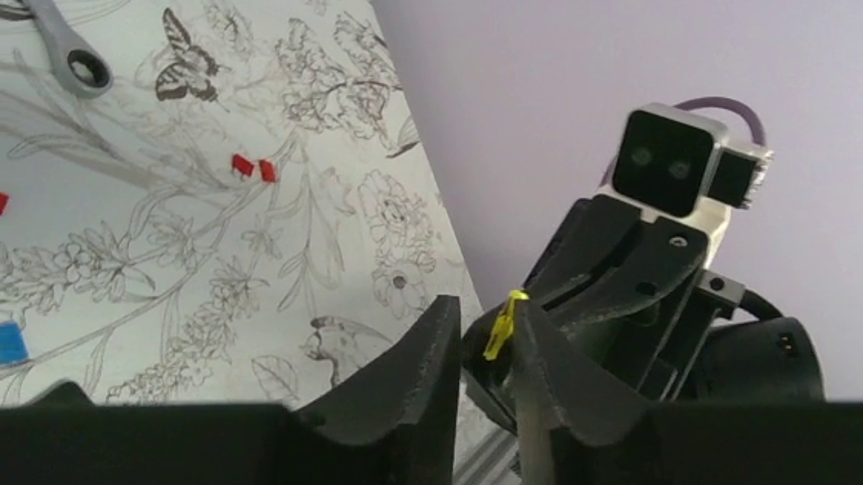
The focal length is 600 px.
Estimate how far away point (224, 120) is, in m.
0.484
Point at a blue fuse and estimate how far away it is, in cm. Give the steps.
Position in the image: (11, 338)
Edges: (14, 323), (14, 364)
Span in the image = 364 - 323 = 41 px
True span: about 2.0 cm
Depth = focal length * true span / span in the image = 600 * 2.0 / 41 = 29.3 cm
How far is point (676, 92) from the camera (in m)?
0.729
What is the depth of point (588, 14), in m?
0.751
